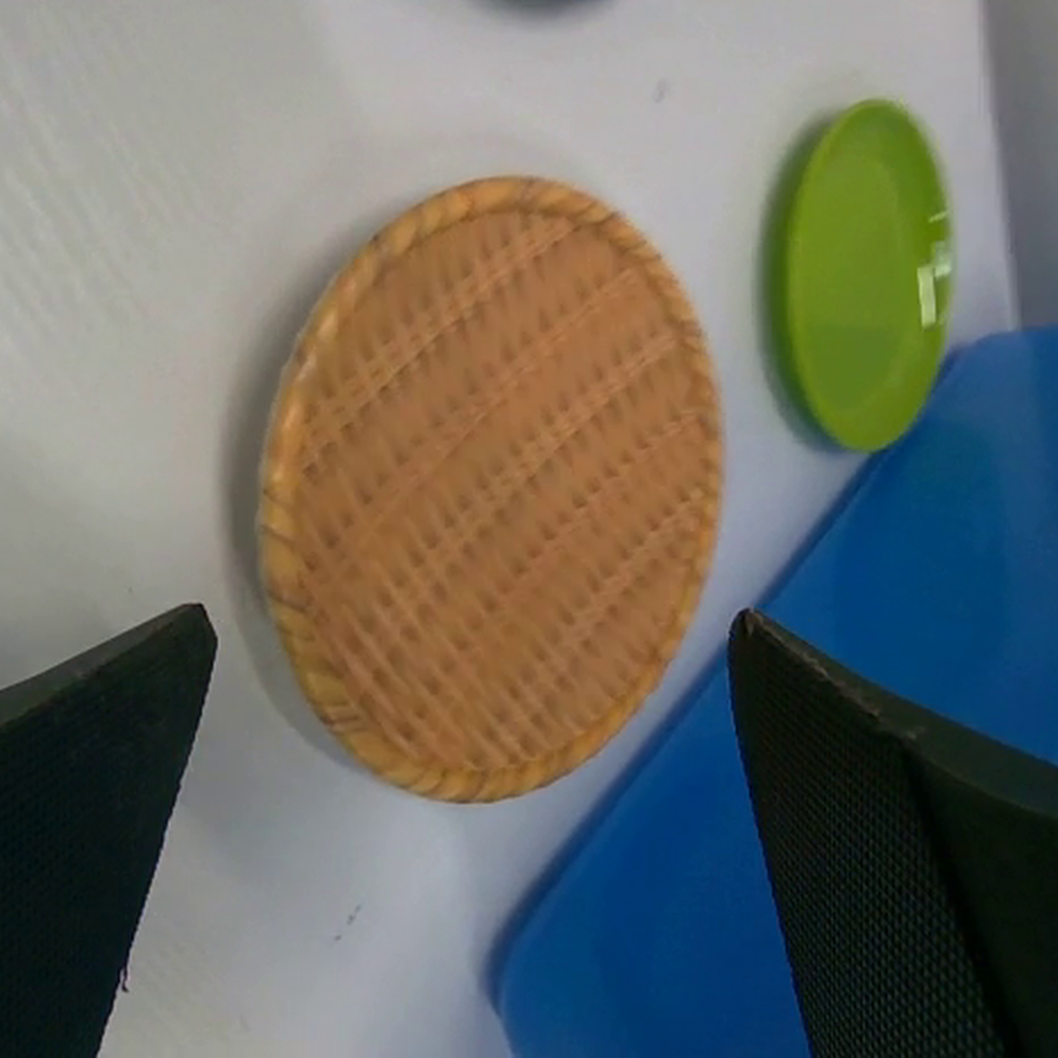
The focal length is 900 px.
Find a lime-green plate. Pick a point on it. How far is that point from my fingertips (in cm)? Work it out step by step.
Where the fingertips would meet: pixel (463, 621), depth ≈ 14.9 cm
Lime-green plate: pixel (866, 280), depth ≈ 40.2 cm
Ahead = object depth − fingertip depth = 40.2 − 14.9 = 25.3 cm
Right of the fingertips ≈ 17.2 cm
Down from the fingertips ≈ -12.6 cm
Distance = √(ahead² + right² + down²) = √(25.3² + 17.2² + (-12.6)²) = 33.1 cm
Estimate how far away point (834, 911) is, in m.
0.099
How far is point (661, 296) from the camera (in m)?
0.283
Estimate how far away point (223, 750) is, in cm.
22.0
